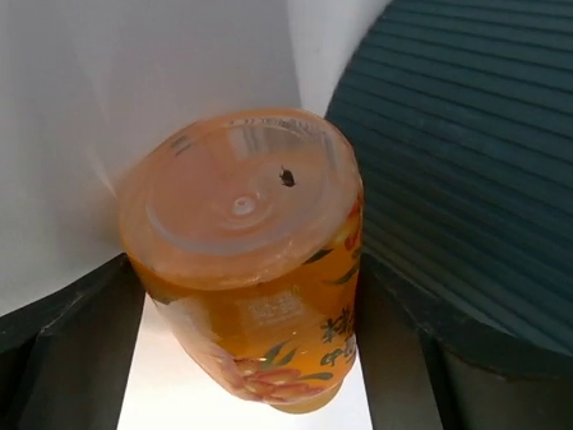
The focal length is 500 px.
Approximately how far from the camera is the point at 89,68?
118mm

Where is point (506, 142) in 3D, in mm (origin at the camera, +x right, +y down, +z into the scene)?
(59, -20, 137)

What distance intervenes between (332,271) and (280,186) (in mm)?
24

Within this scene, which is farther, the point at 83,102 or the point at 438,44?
the point at 438,44

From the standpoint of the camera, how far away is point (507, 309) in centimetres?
13.1

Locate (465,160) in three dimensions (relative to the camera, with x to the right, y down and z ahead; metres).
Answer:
(0.050, -0.016, 0.143)

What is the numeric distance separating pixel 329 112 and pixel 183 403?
12.9 cm

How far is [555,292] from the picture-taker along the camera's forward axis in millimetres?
123

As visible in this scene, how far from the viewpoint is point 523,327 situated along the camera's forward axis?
12.7cm

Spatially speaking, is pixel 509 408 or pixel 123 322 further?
pixel 123 322

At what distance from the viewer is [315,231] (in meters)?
0.11

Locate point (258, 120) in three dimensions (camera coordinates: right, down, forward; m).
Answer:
(-0.008, -0.026, 0.134)

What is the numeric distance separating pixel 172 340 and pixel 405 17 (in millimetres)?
140

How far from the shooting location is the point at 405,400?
0.09 m

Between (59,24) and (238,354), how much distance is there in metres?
0.09

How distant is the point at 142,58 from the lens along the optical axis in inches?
4.97

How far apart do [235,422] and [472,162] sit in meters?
0.17

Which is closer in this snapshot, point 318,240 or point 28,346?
point 28,346

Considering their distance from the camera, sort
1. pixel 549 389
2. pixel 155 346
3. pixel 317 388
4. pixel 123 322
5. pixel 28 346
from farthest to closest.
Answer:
pixel 155 346 → pixel 317 388 → pixel 123 322 → pixel 28 346 → pixel 549 389

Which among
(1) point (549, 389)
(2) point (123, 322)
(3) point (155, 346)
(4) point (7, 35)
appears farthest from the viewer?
(3) point (155, 346)

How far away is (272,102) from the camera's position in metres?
0.16

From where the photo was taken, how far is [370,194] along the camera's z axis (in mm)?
165

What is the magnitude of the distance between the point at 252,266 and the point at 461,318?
1.72 inches
